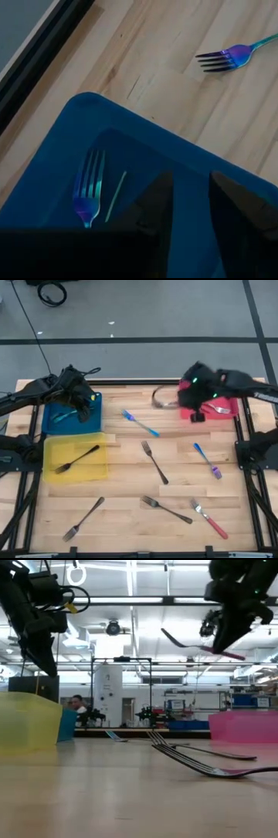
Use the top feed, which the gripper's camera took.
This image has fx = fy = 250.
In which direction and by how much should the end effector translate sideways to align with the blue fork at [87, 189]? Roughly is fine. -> Left by 9 cm.
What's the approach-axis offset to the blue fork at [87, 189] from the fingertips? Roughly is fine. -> 10 cm.
